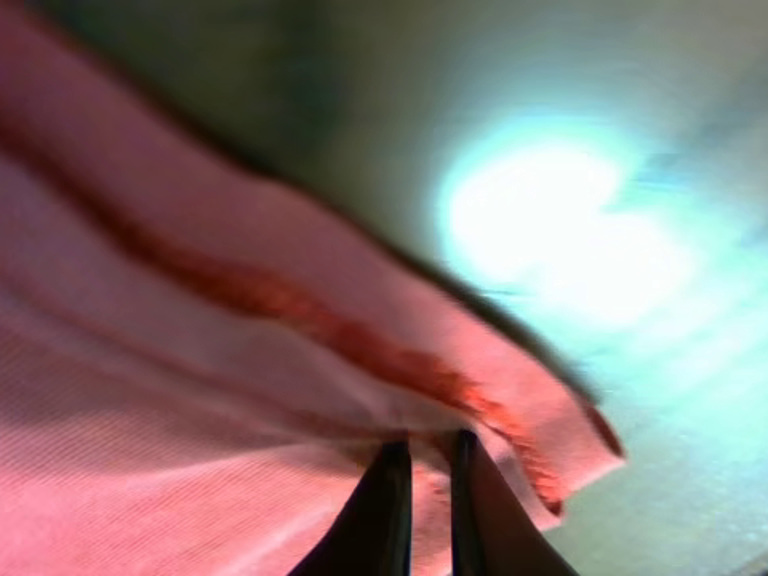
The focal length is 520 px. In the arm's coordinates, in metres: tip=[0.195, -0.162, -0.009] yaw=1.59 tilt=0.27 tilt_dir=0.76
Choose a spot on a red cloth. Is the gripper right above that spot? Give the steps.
Red cloth: pixel (186, 349)
Spot straight below the gripper: (424, 458)
Gap right in the image ≈ -0.035 m
Gap up in the image ≈ 0.031 m
Image right, in the arm's axes = (cos(yaw), sin(yaw)) = (cos(1.59), sin(1.59)) = (-0.019, 1.000)
Image up, in the arm's axes = (-sin(yaw), cos(yaw)) = (-1.000, -0.019)
Move = gap right * image right + gap up * image up = -0.035 * (-0.019, 1.000) + 0.031 * (-1.000, -0.019) = (-0.030, -0.036) m
Goal = tip + move = (0.195, -0.162) + (-0.030, -0.036) = (0.165, -0.198) m
Length of the move = sqrt((-0.030)^2 + (-0.036)^2) = 0.047 m
Lined up (within 0.02 m)? 0.047 >= 0.02, so no
